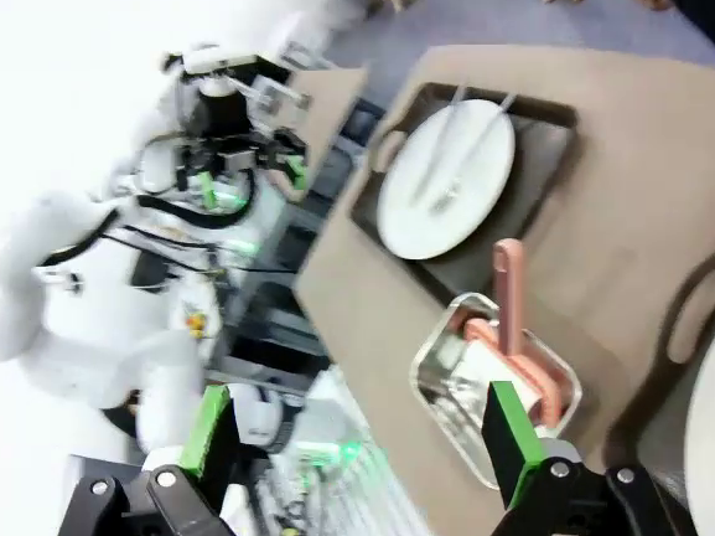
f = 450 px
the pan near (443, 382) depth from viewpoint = 19.3in.
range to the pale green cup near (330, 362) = Pale green cup not found.
